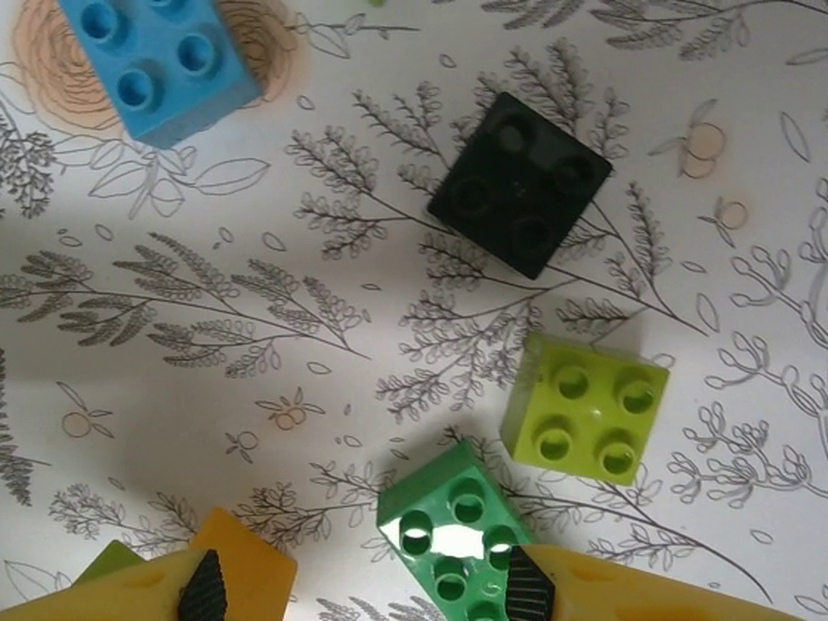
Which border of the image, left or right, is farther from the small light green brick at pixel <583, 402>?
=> left
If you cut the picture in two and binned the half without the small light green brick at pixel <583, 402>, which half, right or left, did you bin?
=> left
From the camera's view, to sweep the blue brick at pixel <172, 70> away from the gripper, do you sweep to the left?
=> yes
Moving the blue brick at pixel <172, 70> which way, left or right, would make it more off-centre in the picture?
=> left
